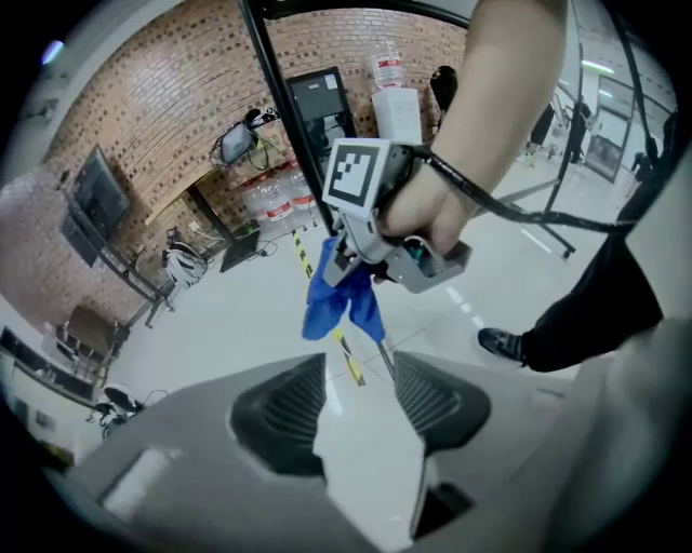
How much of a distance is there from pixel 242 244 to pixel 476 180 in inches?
63.69

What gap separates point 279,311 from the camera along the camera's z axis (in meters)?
0.794

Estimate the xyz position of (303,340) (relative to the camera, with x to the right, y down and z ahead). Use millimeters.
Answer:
(-214, 289, 667)

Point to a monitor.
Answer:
[320,97]

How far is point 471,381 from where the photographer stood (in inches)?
2.29

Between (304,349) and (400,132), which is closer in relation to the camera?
(304,349)

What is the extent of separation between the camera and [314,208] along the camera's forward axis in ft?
3.820

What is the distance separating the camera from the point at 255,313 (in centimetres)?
82.1

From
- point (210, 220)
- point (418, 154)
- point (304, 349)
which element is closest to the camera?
point (418, 154)

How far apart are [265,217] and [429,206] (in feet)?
4.446

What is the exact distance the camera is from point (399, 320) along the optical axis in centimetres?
62.9

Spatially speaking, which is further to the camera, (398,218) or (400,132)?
(400,132)

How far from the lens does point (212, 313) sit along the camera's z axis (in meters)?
0.903

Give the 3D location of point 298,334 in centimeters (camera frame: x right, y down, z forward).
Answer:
(-24.0, 26.9, 69.0)

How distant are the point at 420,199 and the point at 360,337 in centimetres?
59.3

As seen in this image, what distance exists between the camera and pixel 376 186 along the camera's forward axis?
0.110 meters

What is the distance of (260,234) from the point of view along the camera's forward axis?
1396 mm

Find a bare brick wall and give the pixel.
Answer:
(131, 118)

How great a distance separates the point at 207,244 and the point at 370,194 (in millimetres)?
1971
